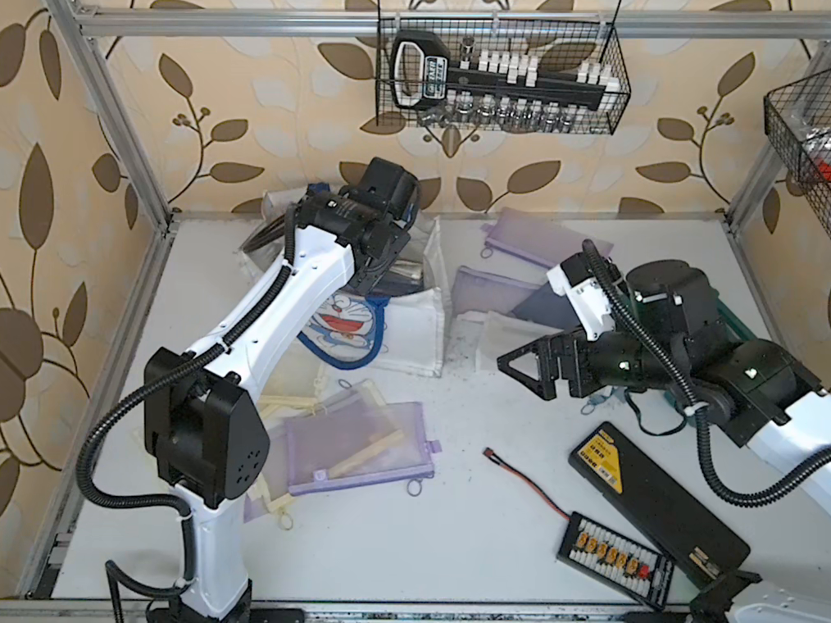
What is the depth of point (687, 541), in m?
0.814
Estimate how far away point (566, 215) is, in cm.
125.5
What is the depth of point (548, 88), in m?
0.840
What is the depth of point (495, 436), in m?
0.933
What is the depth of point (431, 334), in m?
0.923
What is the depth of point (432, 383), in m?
0.995
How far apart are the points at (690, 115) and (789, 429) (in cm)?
76.9
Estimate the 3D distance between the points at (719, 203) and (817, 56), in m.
0.339
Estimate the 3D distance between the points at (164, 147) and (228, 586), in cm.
82.1
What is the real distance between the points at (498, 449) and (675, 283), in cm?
47.5
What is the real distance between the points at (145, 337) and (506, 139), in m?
0.744
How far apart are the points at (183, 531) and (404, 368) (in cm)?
49.3
